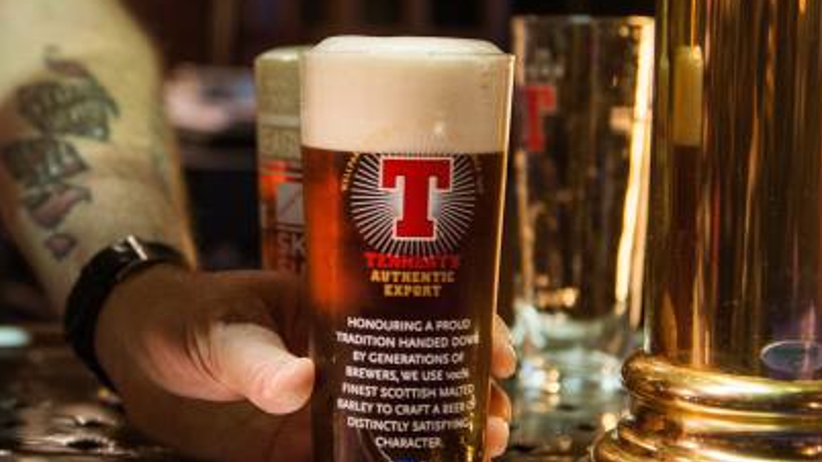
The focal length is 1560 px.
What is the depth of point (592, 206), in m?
1.185
